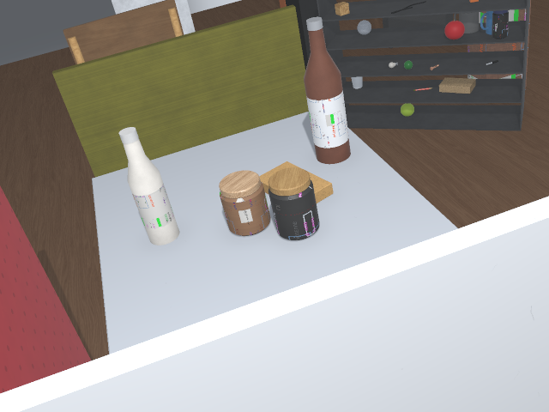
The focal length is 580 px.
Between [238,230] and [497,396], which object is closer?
[497,396]

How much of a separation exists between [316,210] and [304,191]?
0.181 feet

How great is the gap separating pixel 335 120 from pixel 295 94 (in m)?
0.46

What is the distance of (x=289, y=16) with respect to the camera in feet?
4.99

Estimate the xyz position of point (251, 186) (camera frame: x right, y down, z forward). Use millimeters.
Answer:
(-41, -34, 1042)

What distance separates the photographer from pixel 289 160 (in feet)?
4.27

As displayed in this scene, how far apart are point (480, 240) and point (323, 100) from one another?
822mm

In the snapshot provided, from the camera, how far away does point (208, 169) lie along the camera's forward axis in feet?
4.38

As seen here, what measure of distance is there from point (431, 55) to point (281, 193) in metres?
2.04

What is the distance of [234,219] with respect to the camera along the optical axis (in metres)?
1.07

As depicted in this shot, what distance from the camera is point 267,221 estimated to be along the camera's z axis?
109.3 cm

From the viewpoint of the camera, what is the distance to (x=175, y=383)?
36.3 cm

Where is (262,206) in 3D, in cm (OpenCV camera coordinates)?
(-2.3, 0.1, 107.0)

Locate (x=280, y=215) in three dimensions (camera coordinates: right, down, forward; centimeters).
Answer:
(1.0, 1.7, 102.7)

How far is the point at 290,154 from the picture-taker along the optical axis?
1.32 m

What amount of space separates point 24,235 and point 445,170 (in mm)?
1684

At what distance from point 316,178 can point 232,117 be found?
0.52m

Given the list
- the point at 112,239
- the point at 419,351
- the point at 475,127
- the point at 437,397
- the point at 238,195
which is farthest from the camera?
the point at 475,127

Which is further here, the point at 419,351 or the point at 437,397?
the point at 437,397

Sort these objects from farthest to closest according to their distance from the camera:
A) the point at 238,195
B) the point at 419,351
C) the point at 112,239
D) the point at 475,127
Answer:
the point at 475,127 → the point at 112,239 → the point at 238,195 → the point at 419,351

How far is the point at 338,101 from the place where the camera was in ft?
3.88

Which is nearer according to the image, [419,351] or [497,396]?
[419,351]

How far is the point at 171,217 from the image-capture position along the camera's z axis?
110.9 centimetres
